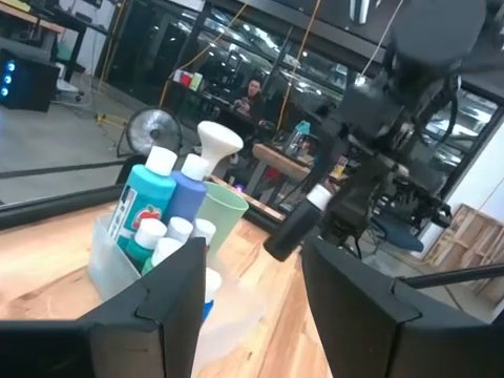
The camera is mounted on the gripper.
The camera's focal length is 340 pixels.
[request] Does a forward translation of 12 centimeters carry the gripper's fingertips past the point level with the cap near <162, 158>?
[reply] no
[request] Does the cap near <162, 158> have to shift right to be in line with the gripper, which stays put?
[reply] yes
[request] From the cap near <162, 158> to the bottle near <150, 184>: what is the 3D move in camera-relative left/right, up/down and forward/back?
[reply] 1.0 centimeters left, 2.7 centimeters down and 0.8 centimeters back
